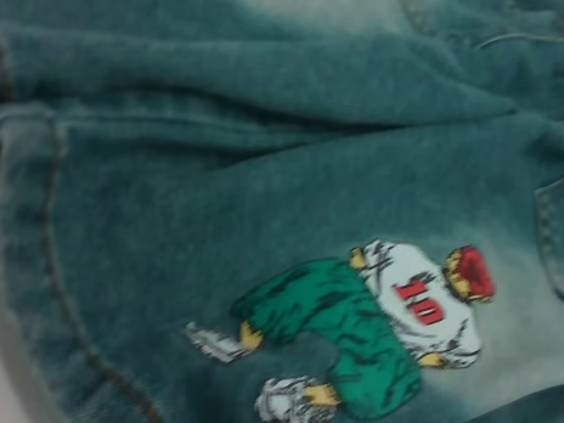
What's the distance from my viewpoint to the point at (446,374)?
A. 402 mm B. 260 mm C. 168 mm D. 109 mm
B
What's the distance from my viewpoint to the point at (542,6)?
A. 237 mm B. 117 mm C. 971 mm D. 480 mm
D
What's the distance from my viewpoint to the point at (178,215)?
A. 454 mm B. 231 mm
B
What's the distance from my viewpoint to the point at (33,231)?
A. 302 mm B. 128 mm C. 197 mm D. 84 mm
C
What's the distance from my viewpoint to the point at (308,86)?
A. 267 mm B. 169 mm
A
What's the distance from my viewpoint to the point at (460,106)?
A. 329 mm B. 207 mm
A
